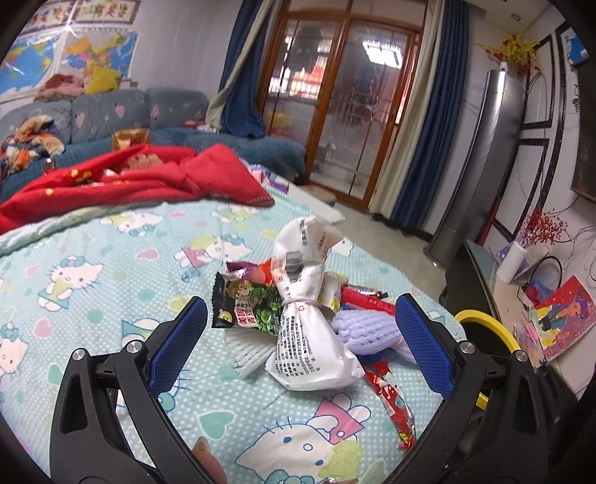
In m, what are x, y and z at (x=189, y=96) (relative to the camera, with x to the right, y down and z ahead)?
(-1.383, -1.793, 2.294)

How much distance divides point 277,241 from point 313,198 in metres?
0.86

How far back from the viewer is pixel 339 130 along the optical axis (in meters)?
2.29

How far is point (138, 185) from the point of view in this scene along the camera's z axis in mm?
376

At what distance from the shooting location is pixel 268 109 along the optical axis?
250.0 cm

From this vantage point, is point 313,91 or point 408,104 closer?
point 408,104

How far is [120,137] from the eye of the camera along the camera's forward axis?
0.59 m

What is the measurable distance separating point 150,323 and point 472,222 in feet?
6.66

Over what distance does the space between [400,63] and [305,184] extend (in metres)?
1.79

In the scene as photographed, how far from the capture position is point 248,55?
196.5cm

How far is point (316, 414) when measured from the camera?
15.7 cm

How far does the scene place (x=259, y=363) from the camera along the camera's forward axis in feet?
0.59

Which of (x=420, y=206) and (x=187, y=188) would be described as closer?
(x=187, y=188)

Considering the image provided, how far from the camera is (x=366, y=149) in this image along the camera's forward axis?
2.23 meters

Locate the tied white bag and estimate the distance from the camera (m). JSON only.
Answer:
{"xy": [309, 328], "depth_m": 0.174}

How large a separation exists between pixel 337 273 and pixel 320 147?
243.9 centimetres

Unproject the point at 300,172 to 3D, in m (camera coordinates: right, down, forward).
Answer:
(0.026, -0.701, 2.423)

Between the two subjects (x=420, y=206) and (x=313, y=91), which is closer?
(x=420, y=206)

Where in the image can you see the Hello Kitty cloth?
(93,268)
